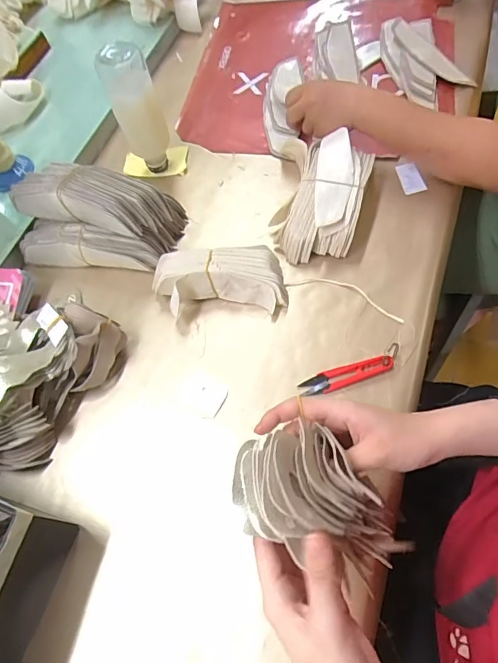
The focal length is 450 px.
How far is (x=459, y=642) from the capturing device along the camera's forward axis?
1.308ft

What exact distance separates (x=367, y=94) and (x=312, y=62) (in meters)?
0.23

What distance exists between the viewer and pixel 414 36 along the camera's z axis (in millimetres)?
712

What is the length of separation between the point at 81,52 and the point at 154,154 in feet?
1.41

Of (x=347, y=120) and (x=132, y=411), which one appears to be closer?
(x=132, y=411)

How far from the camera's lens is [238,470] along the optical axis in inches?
13.41

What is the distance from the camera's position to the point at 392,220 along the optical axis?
0.57m

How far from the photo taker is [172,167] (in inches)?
26.20

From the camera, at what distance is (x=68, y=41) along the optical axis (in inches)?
34.17

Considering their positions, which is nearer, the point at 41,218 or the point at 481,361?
the point at 41,218

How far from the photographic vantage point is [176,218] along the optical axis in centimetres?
58.5

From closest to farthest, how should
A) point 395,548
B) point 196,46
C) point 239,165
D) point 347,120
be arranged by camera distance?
point 395,548
point 347,120
point 239,165
point 196,46

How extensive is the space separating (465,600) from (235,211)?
0.50 meters

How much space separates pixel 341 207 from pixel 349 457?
0.31 metres

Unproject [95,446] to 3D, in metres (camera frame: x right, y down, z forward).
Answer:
(-0.166, 0.125, 0.489)

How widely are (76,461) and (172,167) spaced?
429 mm

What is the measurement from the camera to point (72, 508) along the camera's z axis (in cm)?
46.7

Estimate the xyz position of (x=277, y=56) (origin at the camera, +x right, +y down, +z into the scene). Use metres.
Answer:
(0.048, -0.466, 0.764)

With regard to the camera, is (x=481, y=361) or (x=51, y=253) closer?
(x=51, y=253)

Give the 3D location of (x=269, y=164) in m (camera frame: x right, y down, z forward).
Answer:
(0.029, -0.238, 0.643)

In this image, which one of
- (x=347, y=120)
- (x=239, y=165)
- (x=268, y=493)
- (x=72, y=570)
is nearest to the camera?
(x=268, y=493)

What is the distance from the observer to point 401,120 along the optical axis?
1.792 feet

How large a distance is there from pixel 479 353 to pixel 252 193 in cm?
86.2
